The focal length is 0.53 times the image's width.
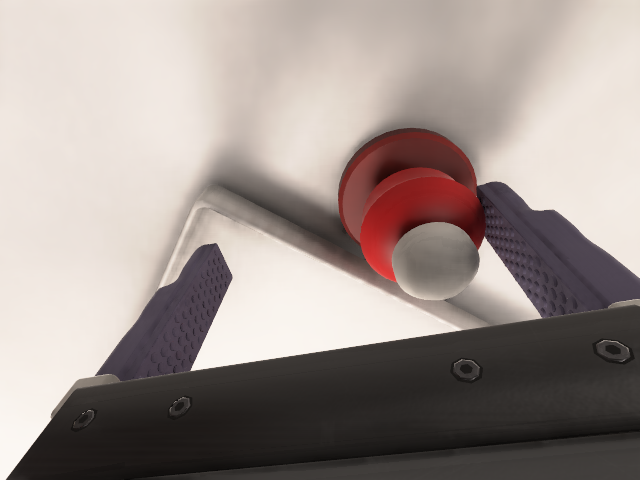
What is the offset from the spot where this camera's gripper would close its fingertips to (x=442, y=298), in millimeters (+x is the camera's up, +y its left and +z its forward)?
(-21, -31, -35)

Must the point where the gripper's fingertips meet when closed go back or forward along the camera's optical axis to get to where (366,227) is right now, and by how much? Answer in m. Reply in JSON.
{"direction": "back", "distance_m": 0.019}

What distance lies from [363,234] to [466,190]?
40mm

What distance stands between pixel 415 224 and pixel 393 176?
26 millimetres

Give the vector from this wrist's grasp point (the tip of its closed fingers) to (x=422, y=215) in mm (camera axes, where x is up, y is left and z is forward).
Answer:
(7, -26, -30)

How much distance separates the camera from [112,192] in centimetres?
17.5

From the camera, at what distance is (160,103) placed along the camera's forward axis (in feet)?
0.502

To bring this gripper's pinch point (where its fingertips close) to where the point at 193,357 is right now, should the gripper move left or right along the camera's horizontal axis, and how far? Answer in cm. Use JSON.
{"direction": "left", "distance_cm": 5.4}

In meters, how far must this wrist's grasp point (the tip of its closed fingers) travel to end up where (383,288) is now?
0.040

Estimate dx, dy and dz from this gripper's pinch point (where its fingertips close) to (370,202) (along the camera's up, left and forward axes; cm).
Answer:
(1.3, -1.0, -1.2)

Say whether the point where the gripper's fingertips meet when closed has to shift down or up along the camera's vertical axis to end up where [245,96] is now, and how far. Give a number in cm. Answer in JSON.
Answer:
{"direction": "up", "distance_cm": 6.0}

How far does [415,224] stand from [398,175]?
0.025 metres

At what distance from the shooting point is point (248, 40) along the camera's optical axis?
5.51 inches

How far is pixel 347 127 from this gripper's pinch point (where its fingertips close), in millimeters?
48

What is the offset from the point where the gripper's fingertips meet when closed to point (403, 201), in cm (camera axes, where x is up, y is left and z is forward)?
(1.2, -1.9, -2.9)

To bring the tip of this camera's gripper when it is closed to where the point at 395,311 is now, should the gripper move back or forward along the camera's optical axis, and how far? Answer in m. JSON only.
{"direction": "forward", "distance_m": 0.053}

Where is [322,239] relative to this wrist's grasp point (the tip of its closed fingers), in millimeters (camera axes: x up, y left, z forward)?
(-2, 9, 29)

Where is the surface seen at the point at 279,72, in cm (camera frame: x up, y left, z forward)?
(6.9, 1.7, 14.6)

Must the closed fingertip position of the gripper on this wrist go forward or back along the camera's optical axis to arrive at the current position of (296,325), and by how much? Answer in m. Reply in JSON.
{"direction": "forward", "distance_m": 0.060}

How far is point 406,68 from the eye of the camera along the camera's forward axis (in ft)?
0.471
